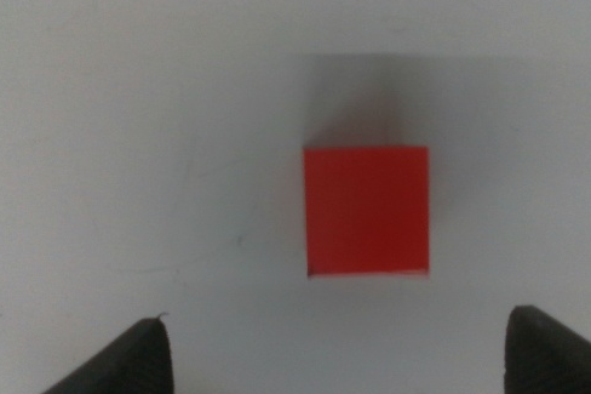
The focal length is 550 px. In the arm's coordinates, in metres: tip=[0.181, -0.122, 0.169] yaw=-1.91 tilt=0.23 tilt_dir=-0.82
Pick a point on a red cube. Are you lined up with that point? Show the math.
Red cube: at (366, 211)
Going straight down, the gripper lands at: (309, 257)
Error right in the picture ≈ 0.022 m
Error up in the picture ≈ 0.016 m
Picture right, in the arm's axes = (cos(yaw), sin(yaw)) = (cos(-1.91), sin(-1.91)) = (-0.333, -0.943)
Picture up, in the arm's axes = (-sin(yaw), cos(yaw)) = (0.943, -0.333)
Move = error right × picture right + error up × picture up = 0.022 × (-0.333, -0.943) + 0.016 × (0.943, -0.333) = (0.008, -0.026) m
Target = tip + move = (0.181, -0.122) + (0.008, -0.026) = (0.189, -0.148) m
Distance to move = √(0.008² + (-0.026)²) = 0.027 m
Lined up (within 0.02 m)? 0.027 ≥ 0.02, so no
